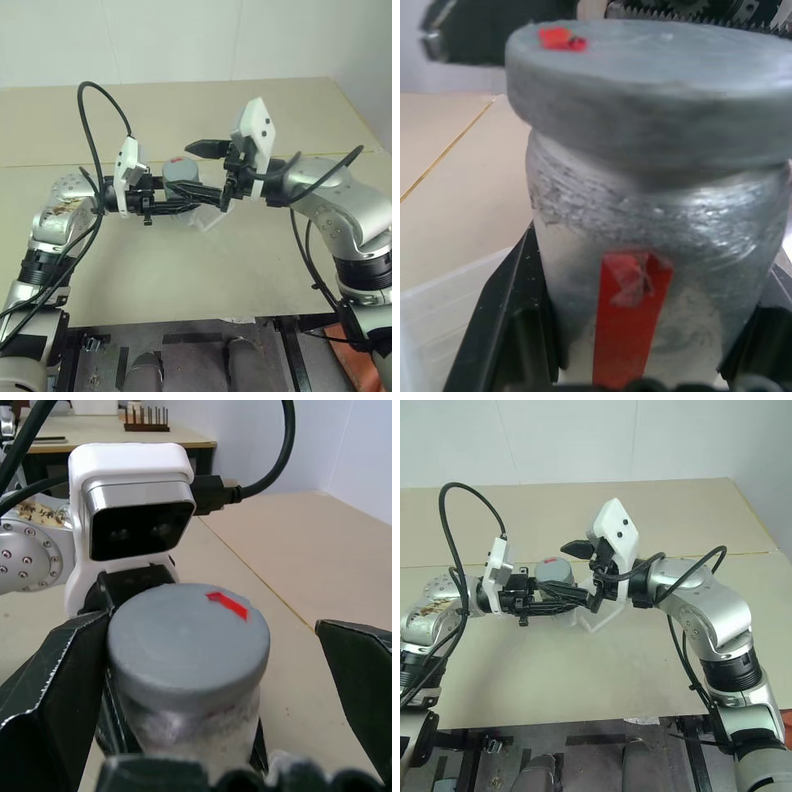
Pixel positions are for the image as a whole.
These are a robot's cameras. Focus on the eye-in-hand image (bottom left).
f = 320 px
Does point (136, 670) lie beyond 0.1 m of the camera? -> no
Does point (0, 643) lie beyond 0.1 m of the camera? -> yes
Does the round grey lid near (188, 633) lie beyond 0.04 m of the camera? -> yes
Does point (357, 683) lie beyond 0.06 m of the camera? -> yes
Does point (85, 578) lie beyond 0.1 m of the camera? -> yes
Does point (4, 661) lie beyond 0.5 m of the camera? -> no
